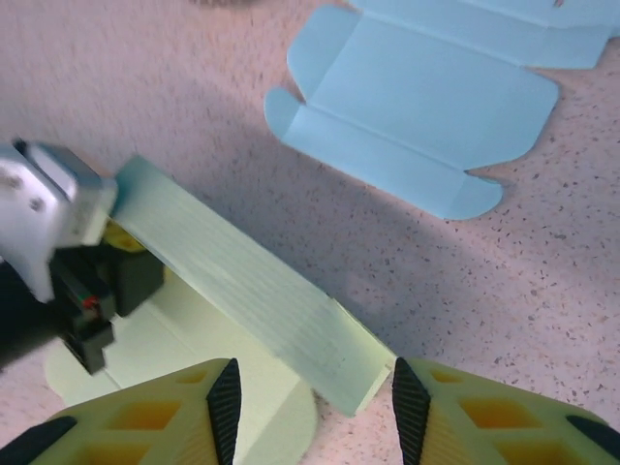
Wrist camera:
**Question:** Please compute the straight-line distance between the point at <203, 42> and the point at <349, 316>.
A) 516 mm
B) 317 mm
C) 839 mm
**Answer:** B) 317 mm

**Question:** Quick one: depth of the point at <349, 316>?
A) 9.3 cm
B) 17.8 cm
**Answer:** B) 17.8 cm

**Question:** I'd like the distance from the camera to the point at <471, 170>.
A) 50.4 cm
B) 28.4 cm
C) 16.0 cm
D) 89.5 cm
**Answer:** B) 28.4 cm

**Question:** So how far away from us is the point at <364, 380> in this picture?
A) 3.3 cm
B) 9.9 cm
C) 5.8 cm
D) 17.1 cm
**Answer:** D) 17.1 cm

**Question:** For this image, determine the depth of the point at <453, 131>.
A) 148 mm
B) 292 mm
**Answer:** B) 292 mm

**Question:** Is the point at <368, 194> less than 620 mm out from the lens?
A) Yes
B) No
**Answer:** A) Yes

